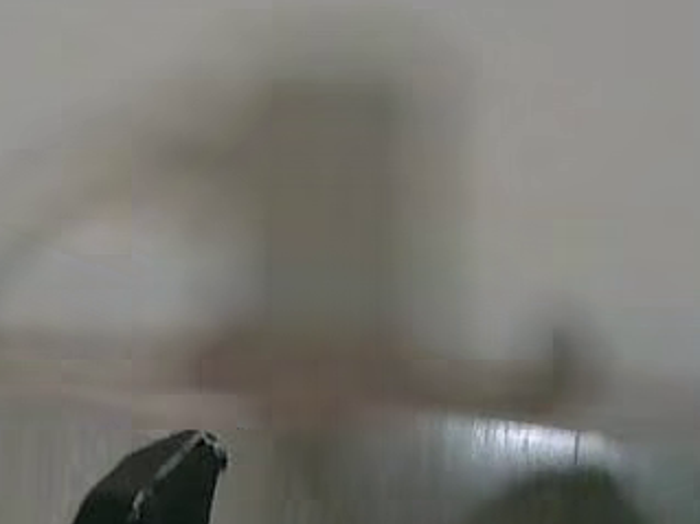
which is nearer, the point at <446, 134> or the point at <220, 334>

The point at <446, 134>

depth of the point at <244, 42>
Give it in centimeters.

22.9 cm

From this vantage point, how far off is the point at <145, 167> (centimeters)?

24.1 cm

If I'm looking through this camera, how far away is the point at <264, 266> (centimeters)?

25.1 cm

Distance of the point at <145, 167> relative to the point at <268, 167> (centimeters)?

3.3 cm

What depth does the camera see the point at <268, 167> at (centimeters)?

23.6 cm

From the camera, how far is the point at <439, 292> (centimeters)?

24.1 cm

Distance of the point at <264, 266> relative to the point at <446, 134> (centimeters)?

6.4 cm

